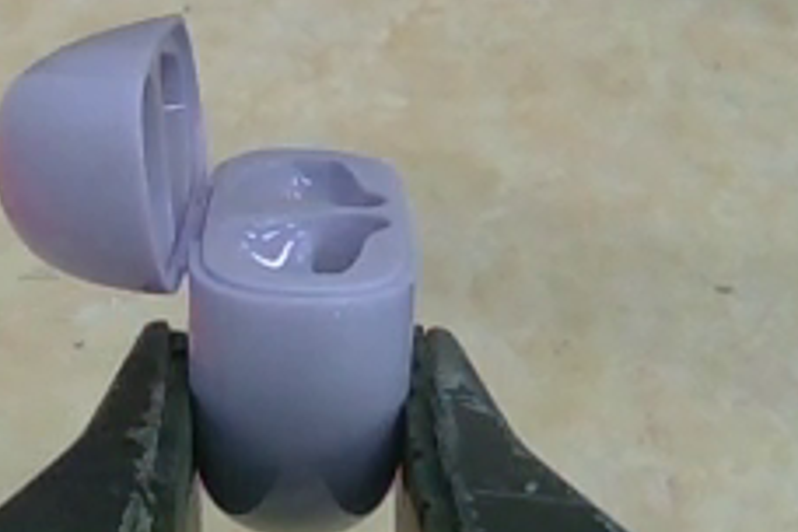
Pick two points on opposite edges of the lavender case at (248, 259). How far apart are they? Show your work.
True size ~ 4.6 cm
Opposite edges: (87, 39), (395, 459)
Size in pixels = sqrt((395 - 87)**2 + (459 - 39)**2) = 521 px
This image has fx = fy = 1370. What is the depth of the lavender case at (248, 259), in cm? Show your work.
Distance from the camera = focal length * true size / size in pixels = 1370 * 4.6 / 521 = 12.1 cm
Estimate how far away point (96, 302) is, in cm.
51.2
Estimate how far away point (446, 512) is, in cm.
9.7
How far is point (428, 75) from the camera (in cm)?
64.3
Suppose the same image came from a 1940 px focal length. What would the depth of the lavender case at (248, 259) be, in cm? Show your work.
Distance from the camera = focal length * true size / size in pixels = 1940 * 4.6 / 521 = 17.1 cm
